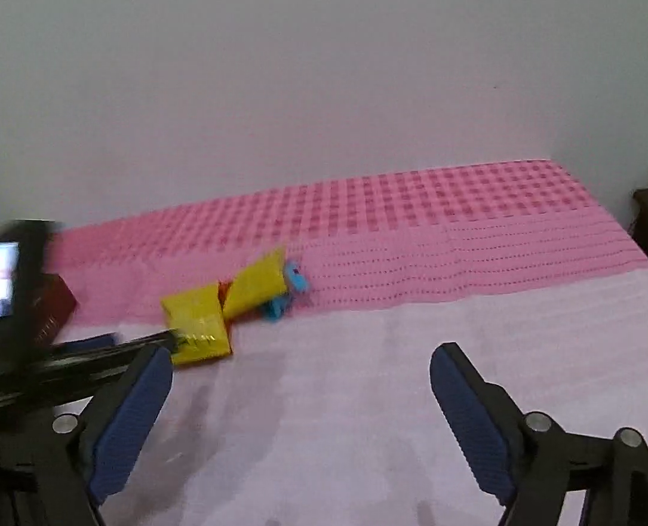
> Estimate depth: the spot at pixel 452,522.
17.7 cm
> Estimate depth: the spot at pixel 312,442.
24.8 cm
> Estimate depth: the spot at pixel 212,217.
57.4 cm
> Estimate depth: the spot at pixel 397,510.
19.3 cm
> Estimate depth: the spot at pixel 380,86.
50.2 cm
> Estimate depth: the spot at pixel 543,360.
25.8 cm
